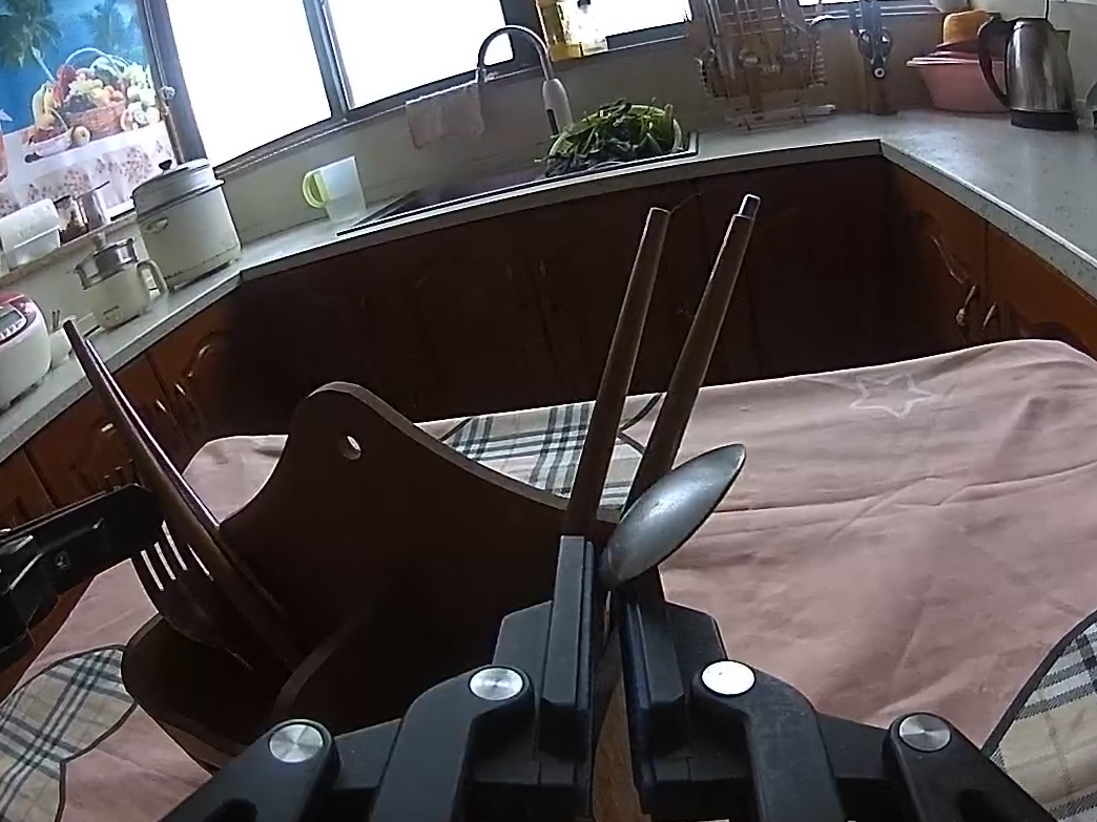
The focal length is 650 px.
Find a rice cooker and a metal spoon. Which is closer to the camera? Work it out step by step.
Rice cooker: pixel (186, 224), depth: about 137.4 cm
Metal spoon: pixel (682, 499), depth: about 11.2 cm
Comparison: 11.2 < 137.4
Answer: metal spoon
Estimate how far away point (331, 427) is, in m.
0.153
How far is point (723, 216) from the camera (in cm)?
114.2
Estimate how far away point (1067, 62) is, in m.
0.862
